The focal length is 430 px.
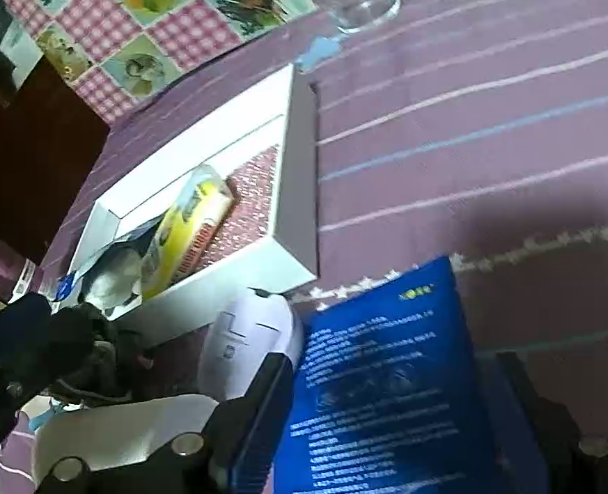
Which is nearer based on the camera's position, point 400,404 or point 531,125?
point 400,404

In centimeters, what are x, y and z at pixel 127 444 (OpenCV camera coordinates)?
(-7.8, 8.1, 15.7)

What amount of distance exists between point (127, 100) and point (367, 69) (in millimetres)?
536

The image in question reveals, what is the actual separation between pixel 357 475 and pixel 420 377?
4.7 centimetres

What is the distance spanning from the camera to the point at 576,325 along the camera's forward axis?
133mm

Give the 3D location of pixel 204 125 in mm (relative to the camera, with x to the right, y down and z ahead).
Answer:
(-93, -109, 373)

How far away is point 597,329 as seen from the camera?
4.99 inches

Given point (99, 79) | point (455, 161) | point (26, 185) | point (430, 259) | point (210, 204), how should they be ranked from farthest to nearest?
point (26, 185) → point (99, 79) → point (210, 204) → point (455, 161) → point (430, 259)

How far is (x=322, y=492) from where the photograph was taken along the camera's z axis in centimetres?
15.5

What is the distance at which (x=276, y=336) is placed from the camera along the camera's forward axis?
190 millimetres

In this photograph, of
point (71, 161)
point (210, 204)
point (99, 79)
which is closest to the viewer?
point (210, 204)

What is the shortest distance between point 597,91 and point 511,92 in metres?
0.05

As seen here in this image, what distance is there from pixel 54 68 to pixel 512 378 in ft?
2.88

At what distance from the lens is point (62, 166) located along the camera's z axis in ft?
3.02

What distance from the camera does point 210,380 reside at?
206 millimetres

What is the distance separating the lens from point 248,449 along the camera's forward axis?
8.0 centimetres

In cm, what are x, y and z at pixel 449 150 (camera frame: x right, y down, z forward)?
(7.9, -5.4, 22.4)

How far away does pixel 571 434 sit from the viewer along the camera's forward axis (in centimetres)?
6.4

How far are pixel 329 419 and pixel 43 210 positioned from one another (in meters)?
1.24

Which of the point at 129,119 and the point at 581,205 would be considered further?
the point at 129,119

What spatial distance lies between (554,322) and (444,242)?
0.220 feet

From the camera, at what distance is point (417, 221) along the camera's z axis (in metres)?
0.21

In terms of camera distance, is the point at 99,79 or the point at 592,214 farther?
the point at 99,79
